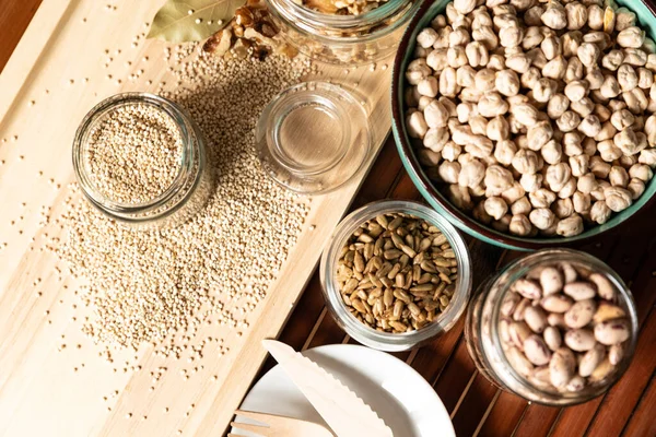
> Is the jar lid less than 30 cm from the camera?
No
> At what distance from the camera does the glass jar seen at (493, 315) appear? In cm, please.
46.9 cm
> Find the real distance, not the image one, between the glass bowl seen at (371, 332) and the jar lid seen at (313, 138). In cm, please.
9.9 cm
> Can you tell how far the glass bowl seen at (371, 332) is from the camera? In cm, please.
50.7 cm
> Compute the depth of the glass jar of beans seen at (552, 328) in camera coordinates. In cm, please.
45.4 cm
> Please tell me the depth of the point at (344, 134) as seen from the camera. In cm, please.
53.3 cm
> The point at (195, 366) is less than 30 cm from camera, true?
No
